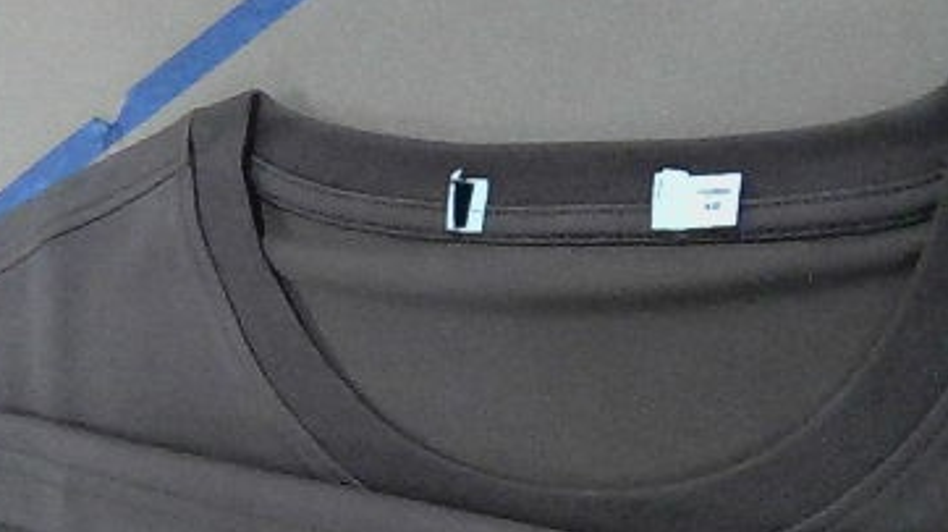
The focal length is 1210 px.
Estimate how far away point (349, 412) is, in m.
0.305
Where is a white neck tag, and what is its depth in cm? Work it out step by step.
Position in the image: (690, 200)
Edge pixels: (653, 199), (737, 199)
Size in the image = 737 − 653 = 84 px
Physical size ≈ 1.8 cm
Depth = focal length × physical size ÷ size in the image = 1210 × 1.8 ÷ 84 = 25.9 cm
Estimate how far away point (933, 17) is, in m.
0.249
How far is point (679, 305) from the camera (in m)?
0.272
